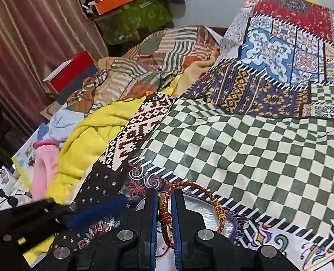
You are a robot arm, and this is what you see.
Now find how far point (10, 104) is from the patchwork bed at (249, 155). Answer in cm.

165.7 cm

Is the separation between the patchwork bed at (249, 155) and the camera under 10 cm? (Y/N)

N

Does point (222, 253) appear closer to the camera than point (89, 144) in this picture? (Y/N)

Y

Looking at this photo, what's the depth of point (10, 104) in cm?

121.3 cm

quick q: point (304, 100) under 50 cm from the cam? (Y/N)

Y

